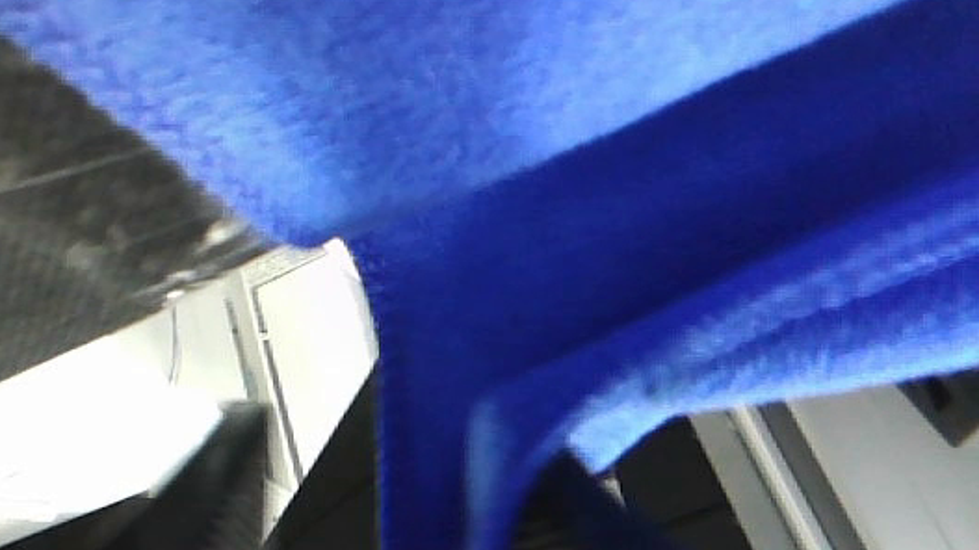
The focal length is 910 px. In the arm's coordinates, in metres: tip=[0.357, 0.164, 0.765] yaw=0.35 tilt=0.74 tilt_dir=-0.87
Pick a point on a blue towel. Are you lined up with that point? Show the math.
Blue towel: at (621, 93)
Going straight down, the gripper lands at: (380, 469)
Gap right in the image ≈ 0.034 m
Gap up in the image ≈ 0.040 m
Image right, in the arm's axes = (cos(yaw), sin(yaw)) = (cos(0.35), sin(0.35)) = (0.939, 0.343)
Image up, in the arm's axes = (-sin(yaw), cos(yaw)) = (-0.343, 0.939)
Move = gap right × image right + gap up × image up = 0.034 × (0.939, 0.343) + 0.040 × (-0.343, 0.939) = (0.018, 0.049) m
Goal = tip + move = (0.357, 0.164) + (0.018, 0.049) = (0.375, 0.213) m
Distance to move = √(0.018² + 0.049²) = 0.052 m
Lined up (within 0.02 m)? 0.052 ≥ 0.02, so no
